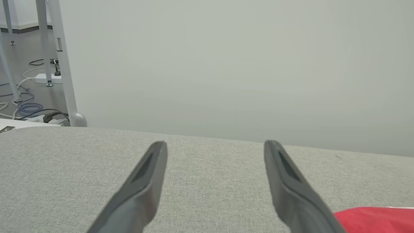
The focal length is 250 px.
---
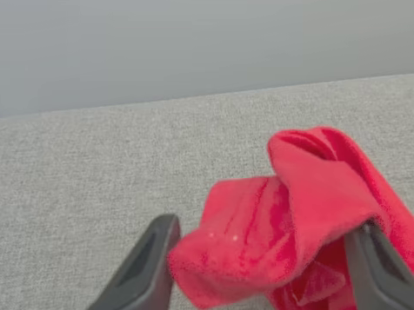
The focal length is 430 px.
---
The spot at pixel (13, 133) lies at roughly 29 centimeters from the camera.
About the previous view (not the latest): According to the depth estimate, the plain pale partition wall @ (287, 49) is 60 centimeters from the camera.
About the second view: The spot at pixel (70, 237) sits 22 centimeters from the camera.
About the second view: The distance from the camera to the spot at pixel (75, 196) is 24 centimeters.
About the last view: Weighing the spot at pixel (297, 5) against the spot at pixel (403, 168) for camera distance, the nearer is the spot at pixel (403, 168).
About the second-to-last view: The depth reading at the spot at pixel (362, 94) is 63 centimeters.
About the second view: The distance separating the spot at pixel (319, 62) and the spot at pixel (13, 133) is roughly 36 centimeters.
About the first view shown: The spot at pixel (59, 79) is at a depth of 156 centimeters.
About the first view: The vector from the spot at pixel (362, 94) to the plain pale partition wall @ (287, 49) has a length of 23 centimeters.
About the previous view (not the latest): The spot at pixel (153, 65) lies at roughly 64 centimeters from the camera.
